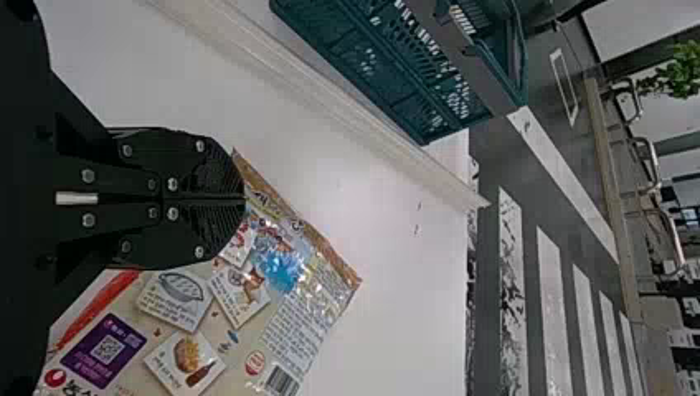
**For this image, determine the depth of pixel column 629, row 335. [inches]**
~190.9 inches.

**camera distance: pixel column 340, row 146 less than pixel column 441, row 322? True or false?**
True.

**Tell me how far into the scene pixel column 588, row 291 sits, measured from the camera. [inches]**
~151.5 inches.

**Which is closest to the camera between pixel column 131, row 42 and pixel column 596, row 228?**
Pixel column 131, row 42.

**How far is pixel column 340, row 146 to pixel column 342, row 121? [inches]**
~1.2 inches.

